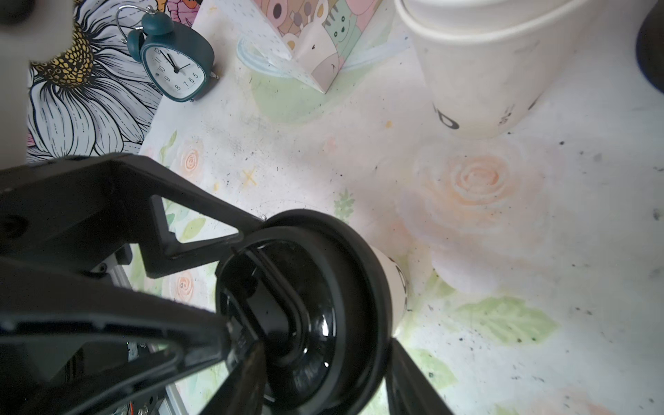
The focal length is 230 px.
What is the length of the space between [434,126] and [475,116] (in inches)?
2.09

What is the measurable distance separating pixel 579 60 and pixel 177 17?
58.7 cm

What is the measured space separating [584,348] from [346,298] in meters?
0.15

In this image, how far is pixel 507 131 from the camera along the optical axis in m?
0.17

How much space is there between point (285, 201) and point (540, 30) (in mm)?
218

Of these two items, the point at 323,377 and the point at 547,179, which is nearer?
the point at 323,377

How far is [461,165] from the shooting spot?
178mm

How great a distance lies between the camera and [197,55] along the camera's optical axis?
12.52 inches

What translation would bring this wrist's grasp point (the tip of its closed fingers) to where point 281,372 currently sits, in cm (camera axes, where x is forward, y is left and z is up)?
(0.2, 1.9, -1.0)

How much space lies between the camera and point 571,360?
13.7 centimetres

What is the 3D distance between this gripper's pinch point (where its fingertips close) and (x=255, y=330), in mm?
34

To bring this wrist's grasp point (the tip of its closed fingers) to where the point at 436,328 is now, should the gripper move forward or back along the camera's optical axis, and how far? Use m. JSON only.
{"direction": "forward", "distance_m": 0.076}

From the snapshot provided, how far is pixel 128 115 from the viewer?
0.46 metres

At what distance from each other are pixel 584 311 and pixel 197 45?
46.5cm

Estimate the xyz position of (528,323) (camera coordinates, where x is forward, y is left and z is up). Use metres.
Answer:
(0.148, -0.129, -0.063)

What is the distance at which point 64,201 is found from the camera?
102 millimetres

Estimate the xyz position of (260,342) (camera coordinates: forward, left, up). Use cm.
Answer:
(9.2, 2.6, -4.6)

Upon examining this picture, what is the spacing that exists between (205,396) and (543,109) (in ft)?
1.35

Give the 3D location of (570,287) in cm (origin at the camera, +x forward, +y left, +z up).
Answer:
(14.1, -14.9, -4.0)

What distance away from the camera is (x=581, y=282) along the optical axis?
0.14 metres

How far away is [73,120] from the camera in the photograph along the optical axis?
1.375 feet

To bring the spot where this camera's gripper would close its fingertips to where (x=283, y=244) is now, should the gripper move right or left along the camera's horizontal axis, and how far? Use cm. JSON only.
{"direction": "left", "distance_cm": 2.0}

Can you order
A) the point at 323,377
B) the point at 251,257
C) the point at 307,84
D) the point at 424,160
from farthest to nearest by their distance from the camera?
the point at 307,84, the point at 424,160, the point at 251,257, the point at 323,377

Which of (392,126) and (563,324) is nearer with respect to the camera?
(563,324)

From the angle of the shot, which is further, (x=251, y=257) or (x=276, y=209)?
(x=276, y=209)

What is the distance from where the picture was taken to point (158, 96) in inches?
18.78

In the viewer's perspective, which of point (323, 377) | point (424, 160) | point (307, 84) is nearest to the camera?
point (323, 377)
